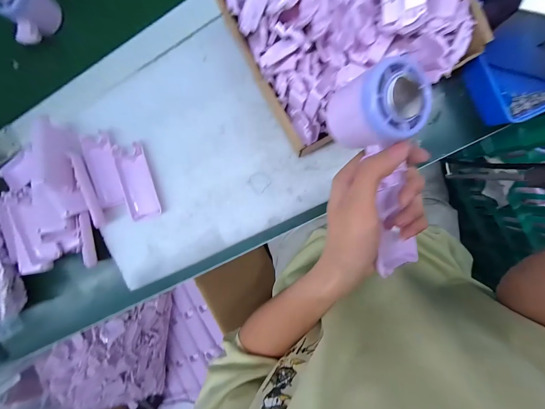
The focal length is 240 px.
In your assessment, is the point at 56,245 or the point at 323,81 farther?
the point at 56,245

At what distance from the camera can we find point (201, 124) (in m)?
0.33

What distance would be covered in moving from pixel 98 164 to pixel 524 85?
0.54 metres

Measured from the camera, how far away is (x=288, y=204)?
32.2cm

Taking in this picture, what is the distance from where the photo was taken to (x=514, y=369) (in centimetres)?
18.2

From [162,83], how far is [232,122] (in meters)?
0.12

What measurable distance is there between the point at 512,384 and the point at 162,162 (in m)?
0.41

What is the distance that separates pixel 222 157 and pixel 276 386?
265 millimetres

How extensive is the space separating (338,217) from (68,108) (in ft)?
1.27

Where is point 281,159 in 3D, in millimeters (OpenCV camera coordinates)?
(12, -60, 321)

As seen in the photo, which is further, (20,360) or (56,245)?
(20,360)

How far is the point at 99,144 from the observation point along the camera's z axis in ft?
1.13

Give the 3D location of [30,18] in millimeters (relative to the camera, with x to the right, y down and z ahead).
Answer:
(-325, -249, 321)

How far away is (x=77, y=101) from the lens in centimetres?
33.4

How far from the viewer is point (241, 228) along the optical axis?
33.1 cm

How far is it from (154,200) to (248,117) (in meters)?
0.17

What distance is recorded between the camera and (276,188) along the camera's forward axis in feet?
1.06

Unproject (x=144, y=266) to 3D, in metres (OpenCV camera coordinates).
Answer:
(-0.190, 0.092, 0.357)

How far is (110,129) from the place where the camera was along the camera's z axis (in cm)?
33.6

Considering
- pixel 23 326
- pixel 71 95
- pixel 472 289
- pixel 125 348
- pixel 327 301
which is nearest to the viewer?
pixel 327 301

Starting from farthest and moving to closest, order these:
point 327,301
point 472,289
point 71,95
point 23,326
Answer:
point 23,326
point 71,95
point 472,289
point 327,301

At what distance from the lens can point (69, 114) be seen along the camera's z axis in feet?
1.08
